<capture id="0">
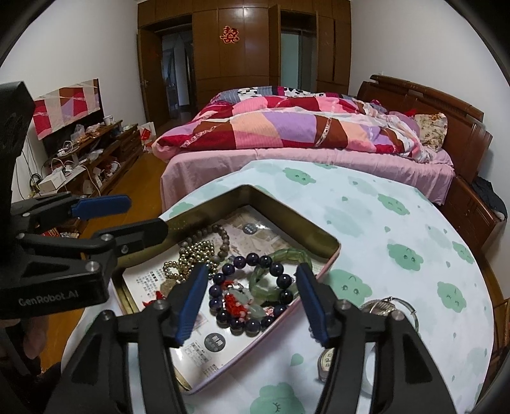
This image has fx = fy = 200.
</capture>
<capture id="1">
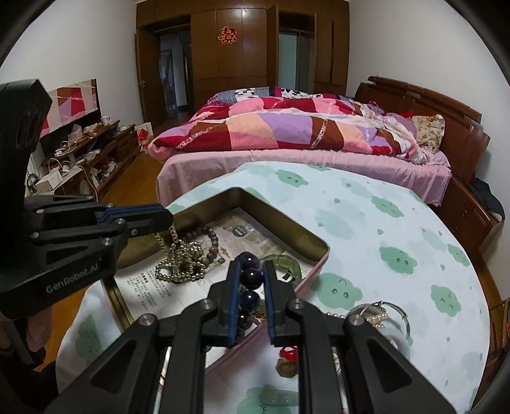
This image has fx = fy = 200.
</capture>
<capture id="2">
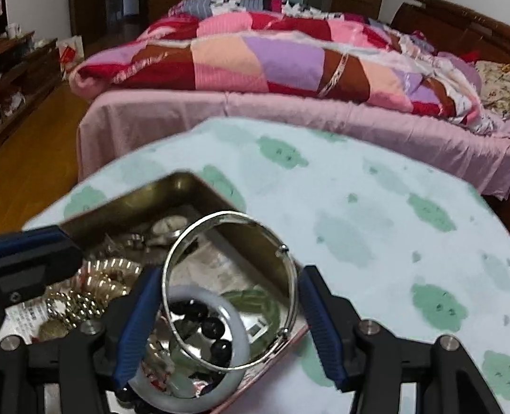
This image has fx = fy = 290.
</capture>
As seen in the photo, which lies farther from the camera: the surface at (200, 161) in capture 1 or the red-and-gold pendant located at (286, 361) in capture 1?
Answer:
The surface at (200, 161) in capture 1
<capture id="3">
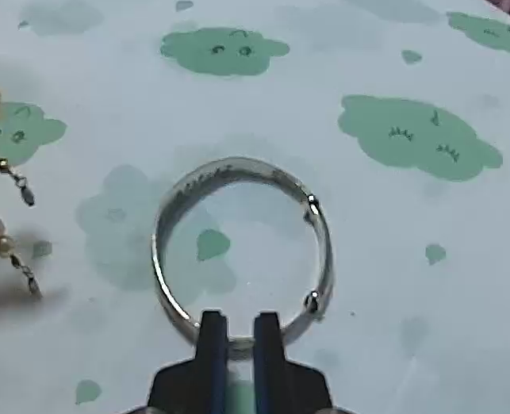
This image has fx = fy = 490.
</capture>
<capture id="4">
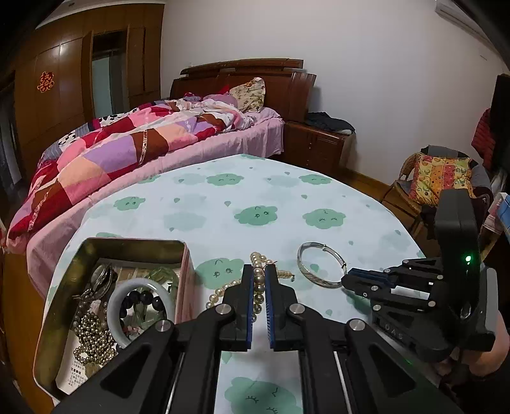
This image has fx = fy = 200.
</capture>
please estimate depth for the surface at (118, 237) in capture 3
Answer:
16.0 cm
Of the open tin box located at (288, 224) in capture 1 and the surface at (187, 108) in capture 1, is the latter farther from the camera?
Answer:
Yes
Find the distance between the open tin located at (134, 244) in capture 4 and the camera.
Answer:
19.0 cm
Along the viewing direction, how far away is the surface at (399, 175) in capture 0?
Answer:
82.6 cm
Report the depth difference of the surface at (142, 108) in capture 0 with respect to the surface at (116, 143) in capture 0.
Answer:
99.5 cm
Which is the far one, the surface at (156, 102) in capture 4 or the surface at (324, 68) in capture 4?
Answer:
The surface at (156, 102) in capture 4
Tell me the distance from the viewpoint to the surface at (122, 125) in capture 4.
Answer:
84.7 cm
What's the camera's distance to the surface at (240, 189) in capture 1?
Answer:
25.4 cm
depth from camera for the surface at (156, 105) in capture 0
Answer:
287.6 cm
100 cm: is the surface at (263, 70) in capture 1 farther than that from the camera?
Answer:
Yes
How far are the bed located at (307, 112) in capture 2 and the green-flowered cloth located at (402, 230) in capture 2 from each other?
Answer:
60.0 cm
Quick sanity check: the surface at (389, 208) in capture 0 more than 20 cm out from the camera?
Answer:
Yes
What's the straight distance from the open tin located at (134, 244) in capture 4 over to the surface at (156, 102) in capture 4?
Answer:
237.7 cm
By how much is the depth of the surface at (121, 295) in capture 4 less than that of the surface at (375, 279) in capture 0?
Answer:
5.1 cm
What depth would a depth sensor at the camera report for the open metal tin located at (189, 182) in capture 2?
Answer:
22.5 cm
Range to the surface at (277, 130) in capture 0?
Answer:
80.3 cm
